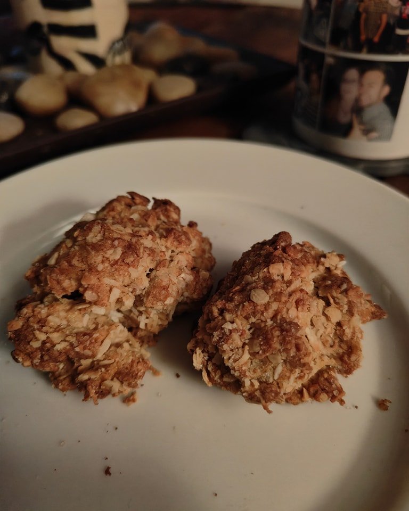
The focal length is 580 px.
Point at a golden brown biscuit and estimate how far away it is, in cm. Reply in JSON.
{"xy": [111, 294], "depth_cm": 20.3}
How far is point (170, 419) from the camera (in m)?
0.199
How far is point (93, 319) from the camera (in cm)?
20.4
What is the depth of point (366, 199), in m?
0.263
